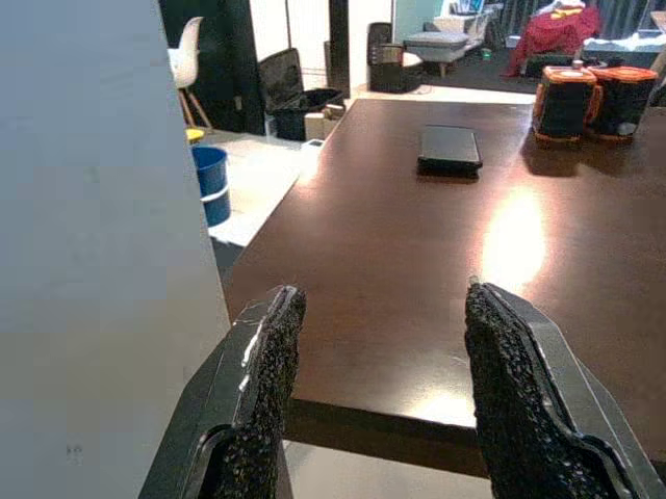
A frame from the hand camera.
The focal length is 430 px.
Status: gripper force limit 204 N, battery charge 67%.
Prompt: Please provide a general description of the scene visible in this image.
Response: The view looks along a glossy dark brown table toward a cluttered room, with two dark gripper fingers in the foreground and a pale upright surface on the left. A flat dark rectangular object and some orange and black items rest on the table. Beyond it, a blue bucket, a white chair, open black cases and a red cloth can be seen.

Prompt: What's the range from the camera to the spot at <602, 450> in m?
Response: The camera is 0.062 m from the spot at <602, 450>.

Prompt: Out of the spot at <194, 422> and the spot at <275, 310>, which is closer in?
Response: the spot at <194, 422>

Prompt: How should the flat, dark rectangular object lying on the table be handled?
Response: It should be grasped gently by its opposite edges, without pressing on its flat upper face.

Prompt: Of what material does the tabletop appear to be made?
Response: Polished dark wood or wood laminate

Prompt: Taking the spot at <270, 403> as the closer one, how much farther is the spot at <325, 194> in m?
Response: Estimated 0.398 m.

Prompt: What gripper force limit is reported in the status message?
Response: 204 N

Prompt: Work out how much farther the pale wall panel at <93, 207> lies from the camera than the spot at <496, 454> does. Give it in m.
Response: by 0.074 m

